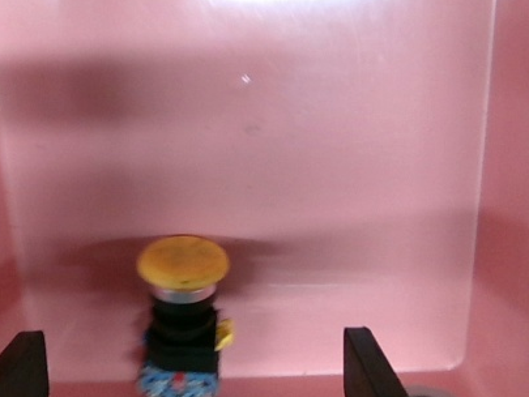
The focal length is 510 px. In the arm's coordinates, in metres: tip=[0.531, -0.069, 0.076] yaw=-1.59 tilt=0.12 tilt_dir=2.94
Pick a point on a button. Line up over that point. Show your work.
Button: pixel (183, 324)
Spot straight below the gripper: (205, 265)
Error right in the image ≈ -0.011 m
Error up in the image ≈ -0.025 m
Image right, in the arm's axes = (cos(yaw), sin(yaw)) = (cos(-1.59), sin(-1.59)) = (-0.019, -1.000)
Image up, in the arm's axes = (-sin(yaw), cos(yaw)) = (1.000, -0.019)
Move = error right * image right + error up * image up = -0.011 * (-0.019, -1.000) + (-0.025) * (1.000, -0.019) = (-0.025, 0.011) m
New position = tip + move = (0.531, -0.069) + (-0.025, 0.011) = (0.506, -0.058) m
Distance to move = sqrt((-0.025)^2 + 0.011^2) = 0.027 m
Lined up already (within 0.02 m)? 0.027 >= 0.02, so no
